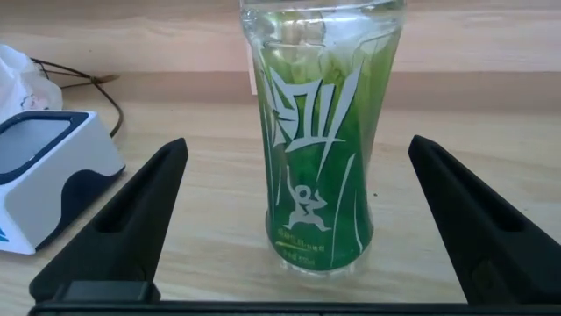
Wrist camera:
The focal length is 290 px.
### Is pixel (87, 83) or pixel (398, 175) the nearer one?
Pixel (398, 175)

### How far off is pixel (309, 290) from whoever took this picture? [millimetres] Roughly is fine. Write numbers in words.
One hundred seventy-nine millimetres

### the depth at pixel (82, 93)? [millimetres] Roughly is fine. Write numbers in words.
Five hundred two millimetres

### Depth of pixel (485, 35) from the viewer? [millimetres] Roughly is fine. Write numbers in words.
Three hundred eighty-two millimetres

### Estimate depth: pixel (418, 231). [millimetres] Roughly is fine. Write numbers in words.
Two hundred seven millimetres

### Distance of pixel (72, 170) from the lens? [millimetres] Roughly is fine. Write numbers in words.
Two hundred thirty-five millimetres

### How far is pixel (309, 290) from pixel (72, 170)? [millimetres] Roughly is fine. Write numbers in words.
Two hundred ten millimetres

